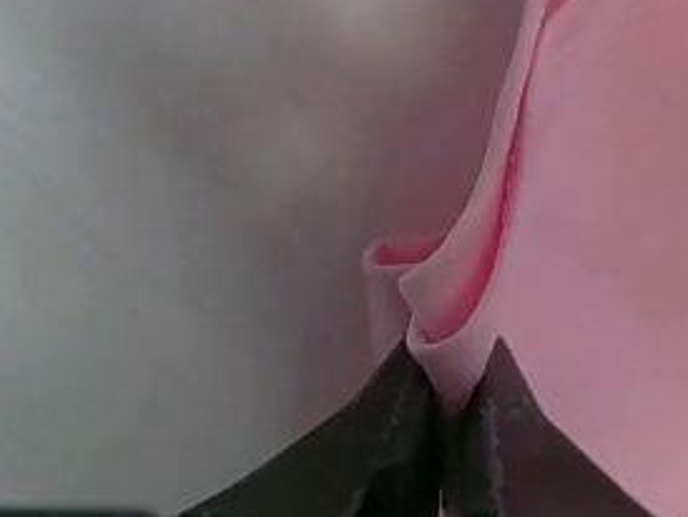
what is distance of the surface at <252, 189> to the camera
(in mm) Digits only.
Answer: 166
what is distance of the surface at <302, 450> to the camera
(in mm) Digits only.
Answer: 98
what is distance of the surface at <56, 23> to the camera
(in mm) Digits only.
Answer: 149
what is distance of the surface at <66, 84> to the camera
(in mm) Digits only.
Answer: 153
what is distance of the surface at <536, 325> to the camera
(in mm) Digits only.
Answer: 184
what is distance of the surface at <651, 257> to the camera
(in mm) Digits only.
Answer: 185
